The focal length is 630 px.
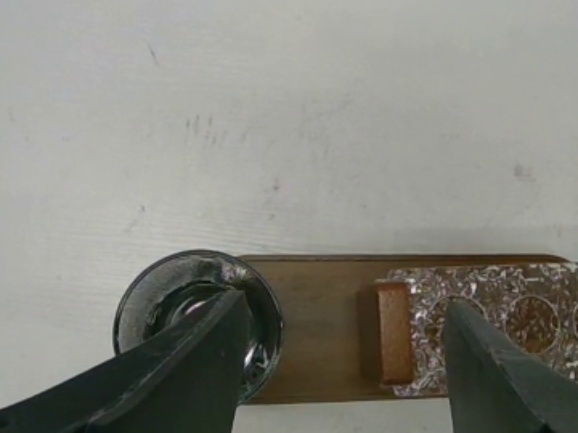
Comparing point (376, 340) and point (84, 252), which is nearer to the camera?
point (376, 340)

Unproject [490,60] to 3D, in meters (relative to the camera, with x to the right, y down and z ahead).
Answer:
(0.163, -0.126, 0.498)

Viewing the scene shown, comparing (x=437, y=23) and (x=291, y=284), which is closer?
(x=291, y=284)

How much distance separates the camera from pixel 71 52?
0.48 meters

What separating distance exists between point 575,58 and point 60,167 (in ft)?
1.34

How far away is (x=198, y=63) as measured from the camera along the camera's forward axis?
48.6 centimetres

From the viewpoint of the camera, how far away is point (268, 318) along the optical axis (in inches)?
12.76

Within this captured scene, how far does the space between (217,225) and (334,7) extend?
0.19 meters

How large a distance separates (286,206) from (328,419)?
0.514 feet

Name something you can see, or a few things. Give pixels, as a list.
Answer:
- cup (175, 311)

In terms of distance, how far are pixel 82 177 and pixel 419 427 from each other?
300mm

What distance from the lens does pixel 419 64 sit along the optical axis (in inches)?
19.44

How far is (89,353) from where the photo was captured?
44.6 centimetres

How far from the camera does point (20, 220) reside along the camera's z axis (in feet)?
1.51

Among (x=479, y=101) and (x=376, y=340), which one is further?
(x=479, y=101)

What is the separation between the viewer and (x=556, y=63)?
500 mm

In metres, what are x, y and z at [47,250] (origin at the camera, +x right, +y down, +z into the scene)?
(-0.166, 0.024, 0.457)

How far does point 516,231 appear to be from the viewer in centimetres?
47.4
